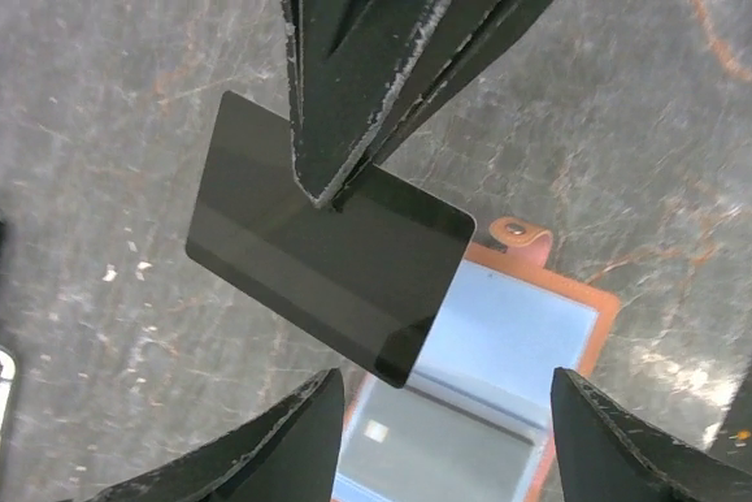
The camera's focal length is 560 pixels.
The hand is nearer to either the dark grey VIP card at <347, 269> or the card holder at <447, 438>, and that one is the dark grey VIP card.
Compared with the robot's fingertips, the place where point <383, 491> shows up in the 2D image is lower.
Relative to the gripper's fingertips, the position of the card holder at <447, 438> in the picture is lower.
